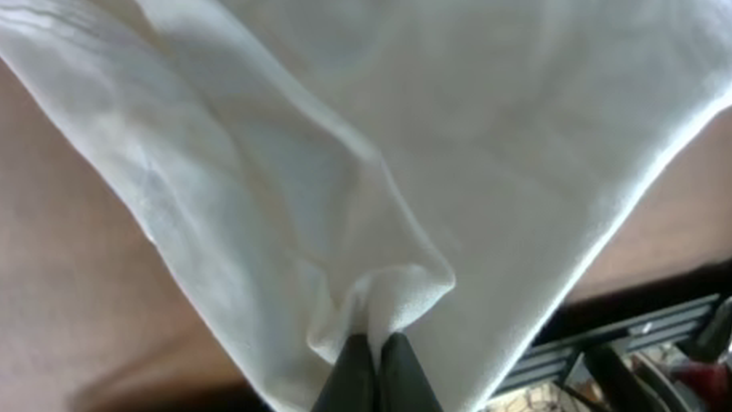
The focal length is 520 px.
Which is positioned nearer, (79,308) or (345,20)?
(345,20)

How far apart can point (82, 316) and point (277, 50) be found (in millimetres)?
157

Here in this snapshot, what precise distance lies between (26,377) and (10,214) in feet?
0.345

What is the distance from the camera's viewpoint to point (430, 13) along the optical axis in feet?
0.572

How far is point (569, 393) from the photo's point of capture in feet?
1.314

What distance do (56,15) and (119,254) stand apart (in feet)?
0.341

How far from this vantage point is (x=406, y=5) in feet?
0.562

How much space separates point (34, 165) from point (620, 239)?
318mm

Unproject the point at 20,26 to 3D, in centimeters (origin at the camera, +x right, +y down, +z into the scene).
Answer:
(-10.0, -5.2, 15.0)

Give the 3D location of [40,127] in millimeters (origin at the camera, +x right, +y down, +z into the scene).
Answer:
(-108, -26, 174)

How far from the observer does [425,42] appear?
0.583 ft

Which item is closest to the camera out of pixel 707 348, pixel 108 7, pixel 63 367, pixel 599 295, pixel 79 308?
pixel 108 7

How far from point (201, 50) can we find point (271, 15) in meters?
0.025

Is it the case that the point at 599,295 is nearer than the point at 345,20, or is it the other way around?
the point at 345,20

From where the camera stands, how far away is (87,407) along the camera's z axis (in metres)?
0.286

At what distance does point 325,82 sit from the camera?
17.5 centimetres

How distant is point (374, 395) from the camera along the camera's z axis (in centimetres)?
7.9

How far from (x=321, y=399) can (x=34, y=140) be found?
0.157m

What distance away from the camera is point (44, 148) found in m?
0.180

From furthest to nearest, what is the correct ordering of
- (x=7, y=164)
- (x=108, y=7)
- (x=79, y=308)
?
1. (x=79, y=308)
2. (x=7, y=164)
3. (x=108, y=7)

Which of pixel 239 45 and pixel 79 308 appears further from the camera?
pixel 79 308

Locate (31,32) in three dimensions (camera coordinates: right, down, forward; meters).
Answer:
(-0.098, -0.051, 0.151)

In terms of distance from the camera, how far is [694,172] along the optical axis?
305 mm
